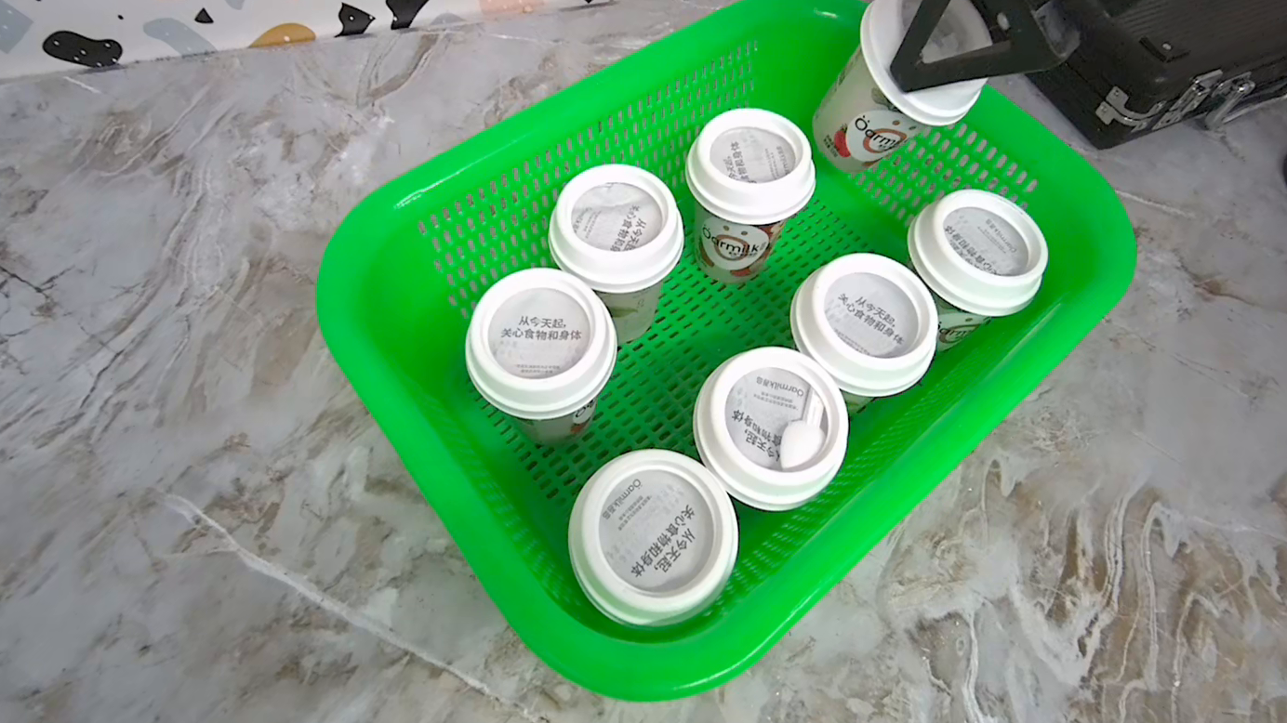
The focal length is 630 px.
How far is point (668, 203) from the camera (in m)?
0.329
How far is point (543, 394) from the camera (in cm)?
28.1
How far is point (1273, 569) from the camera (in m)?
0.353
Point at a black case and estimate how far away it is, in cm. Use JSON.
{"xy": [1267, 4], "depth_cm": 47.7}
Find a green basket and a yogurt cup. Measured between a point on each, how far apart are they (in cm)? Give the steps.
Green basket: pixel (455, 224), depth ≈ 33.2 cm
Yogurt cup: pixel (541, 345), depth ≈ 30.0 cm
Difference across the image ≈ 8.1 cm
Depth difference = 33.2 − 30.0 = 3.2 cm
Total distance = √(difference across the image² + depth difference²) = √(8.1² + 3.2²) = 8.7 cm
